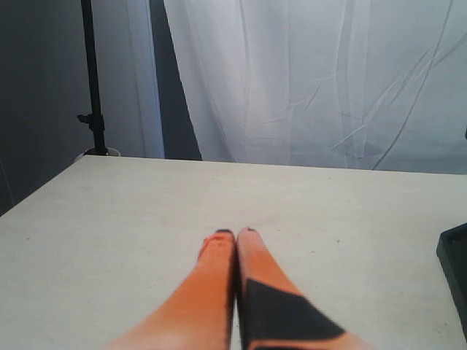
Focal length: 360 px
(1) Is the fingertip distance to the rack @ (454,270) shorter than 60cm?
Solution: Yes.
